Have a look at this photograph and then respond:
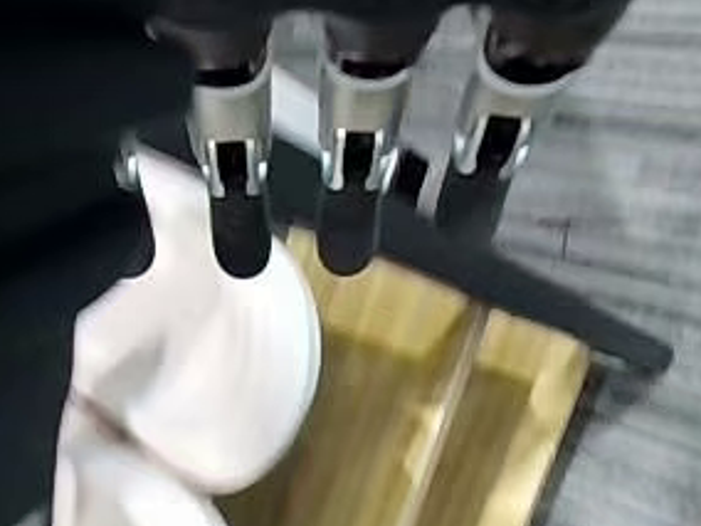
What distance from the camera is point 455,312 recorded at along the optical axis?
1.422 ft

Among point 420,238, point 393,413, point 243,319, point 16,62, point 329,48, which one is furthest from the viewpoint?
point 393,413

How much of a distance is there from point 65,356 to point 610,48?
2.404 ft

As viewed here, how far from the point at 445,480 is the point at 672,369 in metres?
0.194

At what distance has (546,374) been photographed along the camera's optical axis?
59.4cm

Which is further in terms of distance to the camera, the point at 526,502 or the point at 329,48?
the point at 526,502

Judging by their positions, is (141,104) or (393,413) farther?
(393,413)

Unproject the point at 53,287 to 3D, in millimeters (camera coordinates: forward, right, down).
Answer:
(54, -21, 1)

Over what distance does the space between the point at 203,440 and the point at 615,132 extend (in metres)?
0.540

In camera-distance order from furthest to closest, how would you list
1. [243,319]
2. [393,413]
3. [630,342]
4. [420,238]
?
[630,342] > [393,413] > [420,238] > [243,319]

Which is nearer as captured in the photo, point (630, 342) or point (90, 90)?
point (90, 90)

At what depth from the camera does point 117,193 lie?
0.201 feet

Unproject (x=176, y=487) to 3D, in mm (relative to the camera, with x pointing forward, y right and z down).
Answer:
(275, -64, 83)

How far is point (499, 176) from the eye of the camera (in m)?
0.169

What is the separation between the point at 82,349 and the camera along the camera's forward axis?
0.317 metres

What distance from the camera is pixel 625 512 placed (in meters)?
0.639

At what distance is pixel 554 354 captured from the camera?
0.595 m

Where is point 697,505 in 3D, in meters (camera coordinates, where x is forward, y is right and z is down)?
(0.618, 0.257, 0.184)

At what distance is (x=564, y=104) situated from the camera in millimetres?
743

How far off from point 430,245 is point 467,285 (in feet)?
0.142

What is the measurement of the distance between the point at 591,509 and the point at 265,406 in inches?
18.73

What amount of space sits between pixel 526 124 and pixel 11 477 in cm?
12.1

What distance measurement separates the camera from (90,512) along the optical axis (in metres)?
0.289
